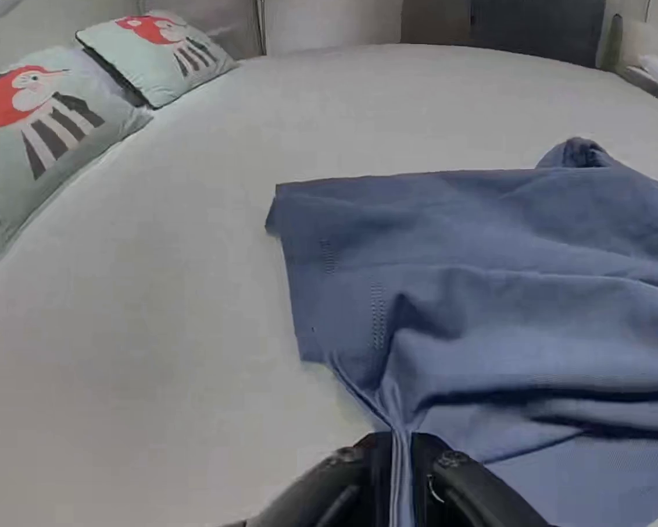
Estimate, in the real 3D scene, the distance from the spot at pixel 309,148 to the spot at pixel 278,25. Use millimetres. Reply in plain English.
It comes to 2599 mm.
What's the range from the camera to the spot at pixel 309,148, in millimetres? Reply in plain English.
Its depth is about 340 mm.
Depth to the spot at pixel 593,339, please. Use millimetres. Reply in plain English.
That's 119 mm.
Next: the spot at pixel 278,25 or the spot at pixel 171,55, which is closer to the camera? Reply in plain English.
Should be the spot at pixel 171,55.
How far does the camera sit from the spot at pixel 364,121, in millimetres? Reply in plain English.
Its depth is about 381 mm.
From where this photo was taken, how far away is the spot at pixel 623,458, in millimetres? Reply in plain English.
Its depth is about 86 mm.
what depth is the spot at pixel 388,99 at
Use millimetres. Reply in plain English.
That's 447 mm.
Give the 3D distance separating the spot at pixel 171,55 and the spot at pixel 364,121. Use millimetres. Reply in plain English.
Roughly 758 mm.
